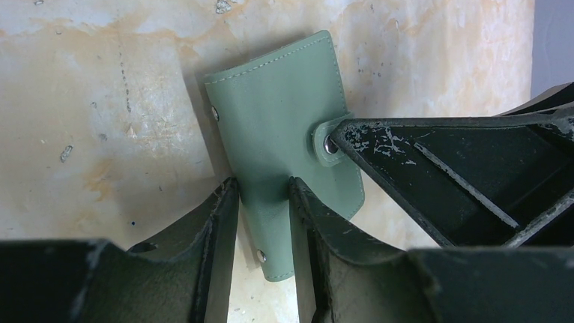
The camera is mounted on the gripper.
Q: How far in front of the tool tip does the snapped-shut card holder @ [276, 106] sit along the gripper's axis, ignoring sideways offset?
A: 0.023 metres or so.
